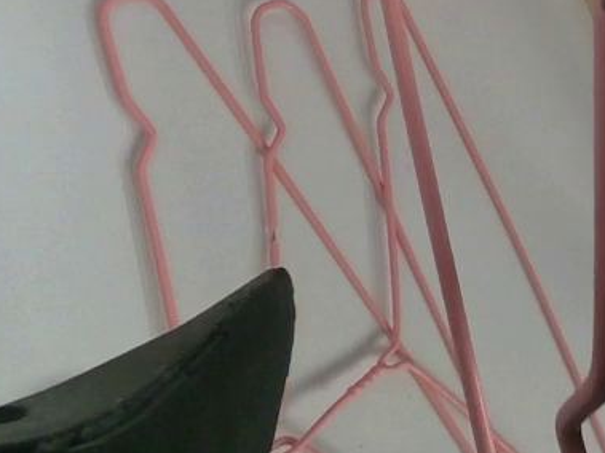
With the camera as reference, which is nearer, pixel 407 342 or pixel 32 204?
pixel 32 204

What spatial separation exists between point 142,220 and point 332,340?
0.357ft

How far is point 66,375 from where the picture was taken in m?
0.309

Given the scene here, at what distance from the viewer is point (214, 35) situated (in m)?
0.369

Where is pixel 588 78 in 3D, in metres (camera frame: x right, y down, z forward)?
(0.218, -0.114, 0.491)

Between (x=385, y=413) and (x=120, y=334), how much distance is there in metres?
0.137

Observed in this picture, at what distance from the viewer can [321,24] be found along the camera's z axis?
1.308 ft

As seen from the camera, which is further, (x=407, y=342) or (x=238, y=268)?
(x=407, y=342)

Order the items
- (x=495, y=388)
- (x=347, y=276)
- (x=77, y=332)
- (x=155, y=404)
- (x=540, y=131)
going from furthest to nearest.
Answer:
(x=540, y=131)
(x=495, y=388)
(x=347, y=276)
(x=77, y=332)
(x=155, y=404)

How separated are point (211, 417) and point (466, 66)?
0.379 meters

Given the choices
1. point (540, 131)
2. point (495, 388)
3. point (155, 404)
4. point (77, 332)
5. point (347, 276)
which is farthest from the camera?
point (540, 131)

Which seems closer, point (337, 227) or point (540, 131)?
point (337, 227)

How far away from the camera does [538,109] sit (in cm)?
46.1

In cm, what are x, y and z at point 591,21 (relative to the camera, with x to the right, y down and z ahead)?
(22.8, -16.4, 50.6)

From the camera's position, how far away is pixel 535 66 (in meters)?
0.468

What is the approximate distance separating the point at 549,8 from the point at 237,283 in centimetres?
32.2

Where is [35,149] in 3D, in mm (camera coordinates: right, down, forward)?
(-111, -34, 323)

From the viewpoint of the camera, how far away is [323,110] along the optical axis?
0.387m

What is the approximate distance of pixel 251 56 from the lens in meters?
0.375

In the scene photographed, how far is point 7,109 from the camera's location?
32.2 cm

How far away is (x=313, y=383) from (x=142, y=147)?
0.459 feet

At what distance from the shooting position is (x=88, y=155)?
0.331 m

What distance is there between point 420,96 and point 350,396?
0.605ft
